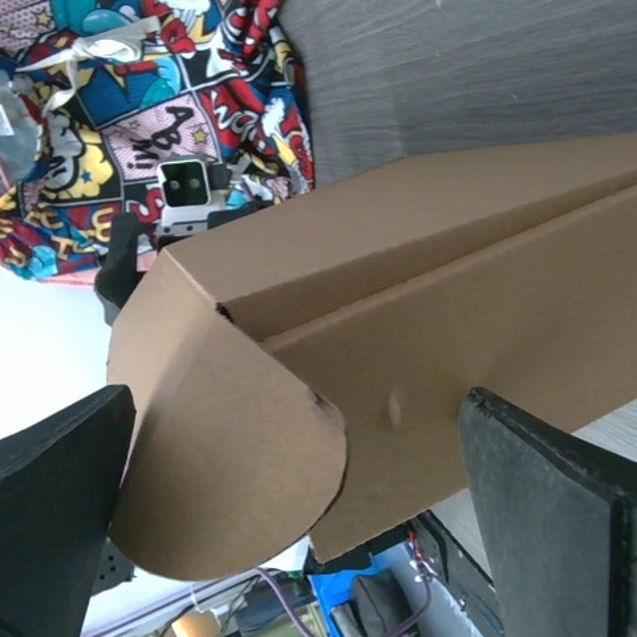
- Looking at the gripper, is the cardboard @ x=547, y=272 off to its left or its right?
a) right
b) left
- a
- From the fingertips, how far forward (along the gripper axis) is the cardboard @ x=547, y=272?
a) 20 mm
b) 41 mm
c) 85 mm
d) 177 mm
- a
